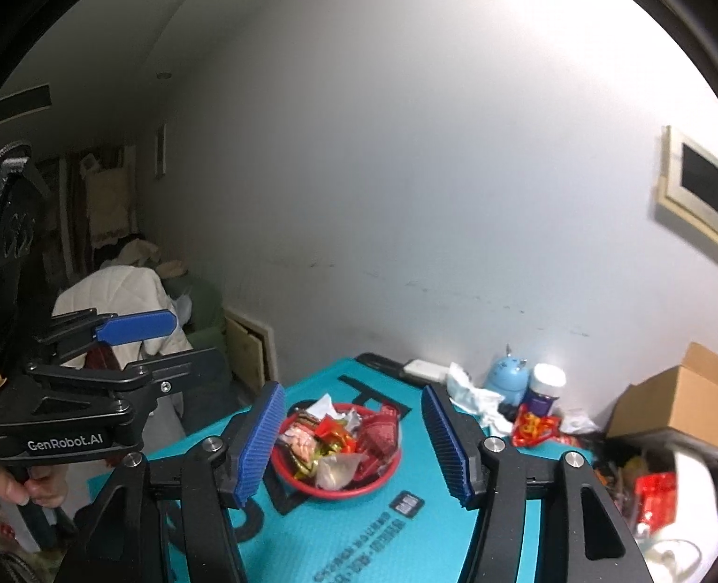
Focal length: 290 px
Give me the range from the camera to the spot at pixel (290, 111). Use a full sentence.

The depth of the spot at pixel (290, 111) is 72.5 cm.

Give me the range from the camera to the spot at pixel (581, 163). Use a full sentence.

The depth of the spot at pixel (581, 163) is 35.0 cm.

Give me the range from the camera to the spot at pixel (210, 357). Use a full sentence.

The depth of the spot at pixel (210, 357) is 12.6 cm.

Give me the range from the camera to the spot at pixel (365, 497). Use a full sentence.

The depth of the spot at pixel (365, 497) is 31.8 cm.

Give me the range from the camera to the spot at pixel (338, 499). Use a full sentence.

The depth of the spot at pixel (338, 499) is 31.4 cm.

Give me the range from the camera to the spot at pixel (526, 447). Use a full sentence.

The depth of the spot at pixel (526, 447) is 37.7 cm.

